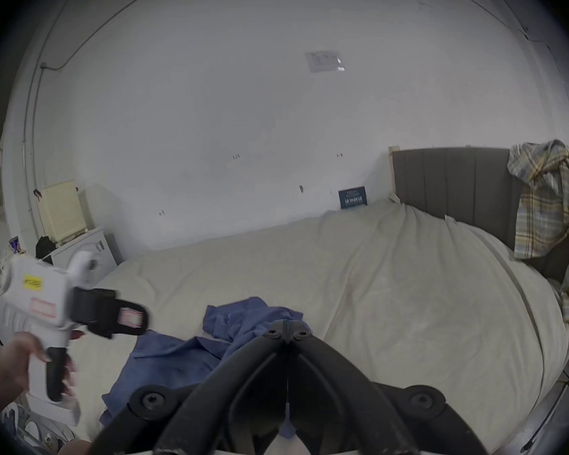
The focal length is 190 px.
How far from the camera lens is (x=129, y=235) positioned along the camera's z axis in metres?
1.275

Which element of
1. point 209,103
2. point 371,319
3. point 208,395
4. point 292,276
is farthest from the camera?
point 209,103

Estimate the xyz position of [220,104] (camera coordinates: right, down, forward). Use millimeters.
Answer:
(-397, -769, 1016)

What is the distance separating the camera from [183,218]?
4.030ft

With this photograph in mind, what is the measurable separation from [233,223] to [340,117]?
954 mm

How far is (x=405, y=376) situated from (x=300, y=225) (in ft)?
2.859

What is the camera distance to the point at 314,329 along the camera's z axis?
0.356m

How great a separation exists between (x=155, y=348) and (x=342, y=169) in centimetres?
122.8

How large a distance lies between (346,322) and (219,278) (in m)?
0.471

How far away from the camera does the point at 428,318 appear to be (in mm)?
283

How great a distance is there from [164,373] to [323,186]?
3.807 feet

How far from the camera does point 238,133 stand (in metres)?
1.074

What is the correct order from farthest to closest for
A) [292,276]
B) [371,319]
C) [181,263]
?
1. [181,263]
2. [292,276]
3. [371,319]

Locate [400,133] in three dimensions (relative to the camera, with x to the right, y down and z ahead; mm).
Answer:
(761, -630, 1045)

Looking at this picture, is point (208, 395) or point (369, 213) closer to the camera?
point (208, 395)

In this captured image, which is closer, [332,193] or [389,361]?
[389,361]

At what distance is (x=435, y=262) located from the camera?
1.358ft

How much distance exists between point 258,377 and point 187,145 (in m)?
1.339

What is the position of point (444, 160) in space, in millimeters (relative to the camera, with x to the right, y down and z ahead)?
(631, -275, 570)

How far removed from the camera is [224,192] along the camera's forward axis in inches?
46.45

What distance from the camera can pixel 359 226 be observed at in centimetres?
81.4

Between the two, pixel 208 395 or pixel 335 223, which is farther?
pixel 335 223

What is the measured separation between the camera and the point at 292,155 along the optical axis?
1.113 meters
